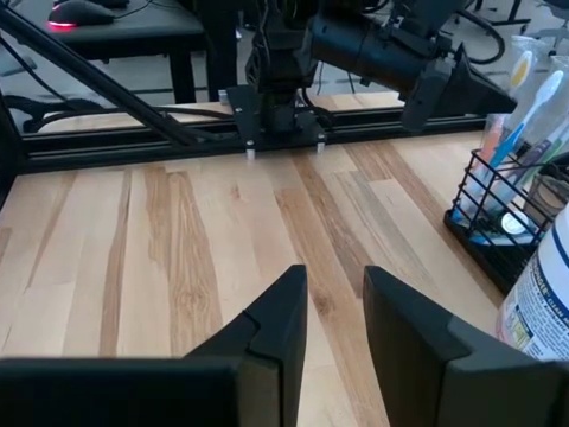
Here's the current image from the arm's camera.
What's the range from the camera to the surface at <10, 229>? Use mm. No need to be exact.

Approx. 435 mm

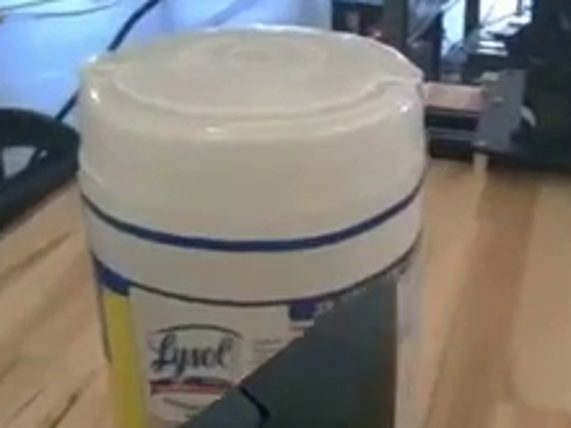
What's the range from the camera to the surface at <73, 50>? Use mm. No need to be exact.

Approx. 3777 mm

